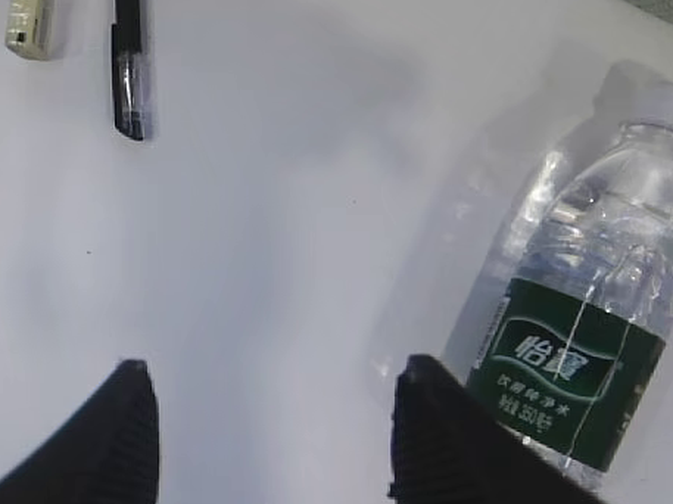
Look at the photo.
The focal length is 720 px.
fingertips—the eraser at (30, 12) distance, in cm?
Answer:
23.3
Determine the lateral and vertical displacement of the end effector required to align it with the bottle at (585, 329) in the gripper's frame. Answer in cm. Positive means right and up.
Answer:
[11.5, -6.9]
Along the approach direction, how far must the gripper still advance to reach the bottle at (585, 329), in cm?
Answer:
12.1
